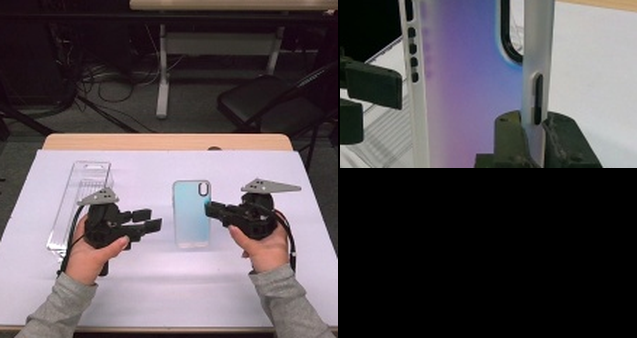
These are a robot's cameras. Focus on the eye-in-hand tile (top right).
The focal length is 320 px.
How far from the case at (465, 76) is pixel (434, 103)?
The direct distance between pixel (434, 103) and the case at (465, 76) works out to 2.3 centimeters.
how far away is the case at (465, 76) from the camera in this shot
The case at (465, 76) is at a depth of 11.4 centimeters.
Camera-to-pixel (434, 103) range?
The camera is separated from pixel (434, 103) by 13.0 centimeters.
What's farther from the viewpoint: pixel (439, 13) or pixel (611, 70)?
Of pixel (439, 13) and pixel (611, 70), the more distant from the viewpoint is pixel (611, 70).
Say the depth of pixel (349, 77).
From the viewpoint of this photo, pixel (349, 77) is 19.6 centimeters away.
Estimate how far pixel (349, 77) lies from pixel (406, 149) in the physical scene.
As the crow flies, pixel (406, 149) to pixel (349, 77) is 18.8 centimeters.
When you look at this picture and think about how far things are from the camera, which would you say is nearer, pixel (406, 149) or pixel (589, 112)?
From the camera's viewpoint, the closer of pixel (406, 149) and pixel (589, 112) is pixel (589, 112).
